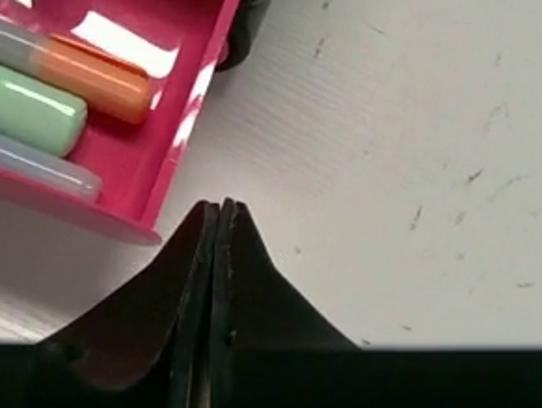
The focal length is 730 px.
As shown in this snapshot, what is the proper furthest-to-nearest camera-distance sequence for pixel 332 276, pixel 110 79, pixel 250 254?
pixel 332 276
pixel 110 79
pixel 250 254

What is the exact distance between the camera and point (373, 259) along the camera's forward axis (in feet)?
1.17

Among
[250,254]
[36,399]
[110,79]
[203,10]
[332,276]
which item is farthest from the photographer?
[332,276]

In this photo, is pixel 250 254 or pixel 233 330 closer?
pixel 233 330

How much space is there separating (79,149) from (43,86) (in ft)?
0.09

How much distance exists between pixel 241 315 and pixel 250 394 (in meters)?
0.06

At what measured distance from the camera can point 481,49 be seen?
42.0cm

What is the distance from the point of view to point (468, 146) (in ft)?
1.29

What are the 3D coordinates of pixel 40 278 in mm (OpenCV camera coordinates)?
(-99, 32, 313)

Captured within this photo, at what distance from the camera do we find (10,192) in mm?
250

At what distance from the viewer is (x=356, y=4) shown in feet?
1.34

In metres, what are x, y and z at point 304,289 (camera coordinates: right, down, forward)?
(0.015, 0.039, 0.343)

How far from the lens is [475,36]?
1.385ft

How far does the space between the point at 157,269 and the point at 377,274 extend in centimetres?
25.9

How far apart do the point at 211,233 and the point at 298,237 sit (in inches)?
8.96

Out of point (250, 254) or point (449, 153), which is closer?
point (250, 254)

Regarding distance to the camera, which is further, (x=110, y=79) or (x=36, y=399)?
(x=110, y=79)

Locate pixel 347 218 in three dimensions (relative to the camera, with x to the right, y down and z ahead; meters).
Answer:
(0.037, 0.007, 0.361)

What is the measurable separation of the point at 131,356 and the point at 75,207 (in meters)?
0.18

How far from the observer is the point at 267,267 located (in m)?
0.11

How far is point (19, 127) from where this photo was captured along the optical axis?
25.4 cm

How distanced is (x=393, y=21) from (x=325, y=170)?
0.11 meters

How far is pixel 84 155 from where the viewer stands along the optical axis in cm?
26.8
